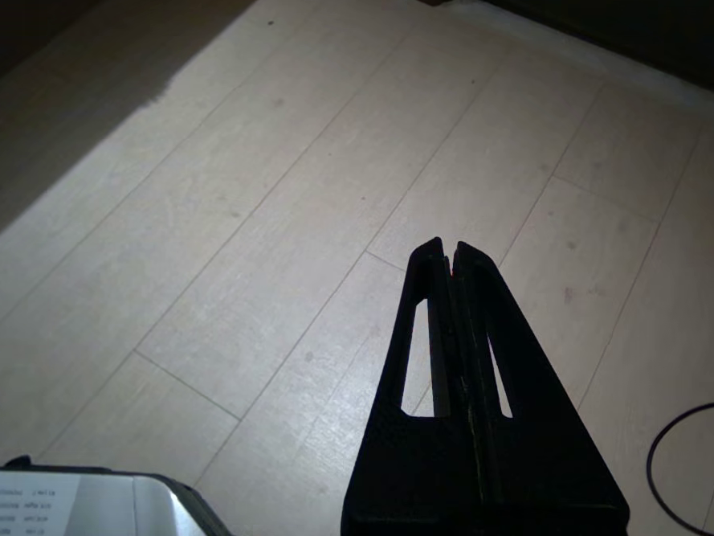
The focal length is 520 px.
Please compare the spot at (198, 535) and the spot at (707, 64) and say which is nearer to the camera.

spot at (198, 535)

Tell me the distance between the spot at (403, 235) and the spot at (475, 92). Report lengths in m.

0.351

The spot at (475, 92): less than 0.4 m from camera? (Y/N)

N

